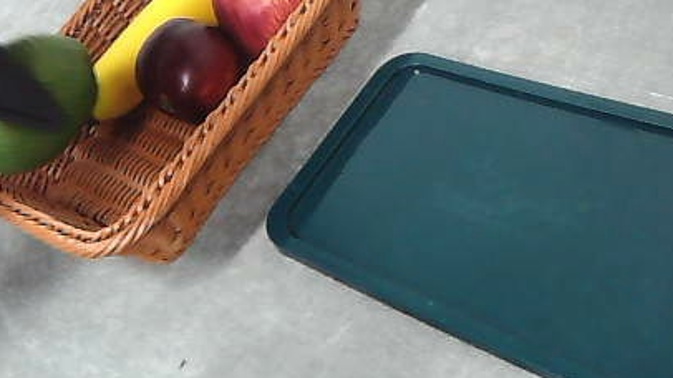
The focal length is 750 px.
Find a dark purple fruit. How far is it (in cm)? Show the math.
Pixel: (184, 63)
Endpoints: (166, 111), (208, 27)
Size in pixels = √((208 − 166)² + (111 − 27)²) = 94 px
True size ≈ 6.0 cm
Depth = focal length × true size ÷ size in pixels = 750 × 6.0 ÷ 94 = 47.9 cm
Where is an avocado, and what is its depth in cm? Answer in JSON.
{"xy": [65, 73], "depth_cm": 42.9}
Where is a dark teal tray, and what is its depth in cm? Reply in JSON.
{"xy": [551, 232], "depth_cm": 39.1}
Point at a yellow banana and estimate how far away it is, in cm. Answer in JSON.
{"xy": [174, 12], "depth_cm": 51.9}
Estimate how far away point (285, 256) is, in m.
0.44
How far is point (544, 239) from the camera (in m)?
0.39
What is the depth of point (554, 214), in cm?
39.6
